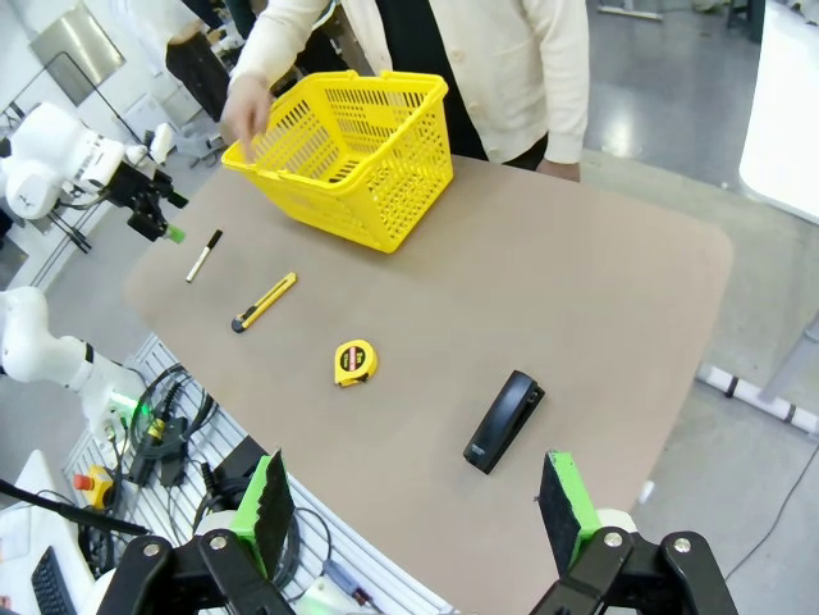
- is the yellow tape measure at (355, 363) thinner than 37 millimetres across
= no
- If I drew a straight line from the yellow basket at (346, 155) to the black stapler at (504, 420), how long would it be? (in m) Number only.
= 0.656
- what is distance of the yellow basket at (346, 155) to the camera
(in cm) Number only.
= 91.0
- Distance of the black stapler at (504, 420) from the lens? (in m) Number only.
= 0.488
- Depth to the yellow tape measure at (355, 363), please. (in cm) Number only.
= 62.8
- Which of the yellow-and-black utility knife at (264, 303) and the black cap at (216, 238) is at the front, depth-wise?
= yellow-and-black utility knife
